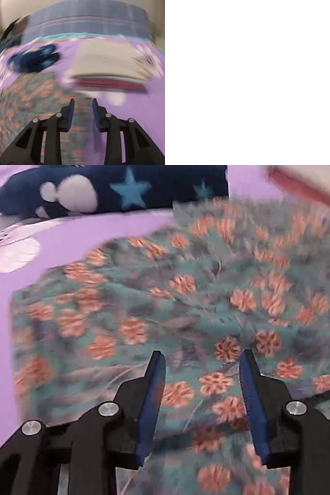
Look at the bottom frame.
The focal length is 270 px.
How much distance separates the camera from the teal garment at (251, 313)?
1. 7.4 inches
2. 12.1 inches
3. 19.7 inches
1

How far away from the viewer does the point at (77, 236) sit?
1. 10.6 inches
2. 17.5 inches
1

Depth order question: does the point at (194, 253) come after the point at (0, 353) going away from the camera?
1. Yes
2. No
1

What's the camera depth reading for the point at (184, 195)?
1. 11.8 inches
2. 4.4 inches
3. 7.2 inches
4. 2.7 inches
1

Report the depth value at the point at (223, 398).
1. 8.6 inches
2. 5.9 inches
2

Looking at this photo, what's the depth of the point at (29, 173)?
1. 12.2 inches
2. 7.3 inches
1

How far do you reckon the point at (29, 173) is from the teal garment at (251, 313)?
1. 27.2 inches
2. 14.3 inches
2

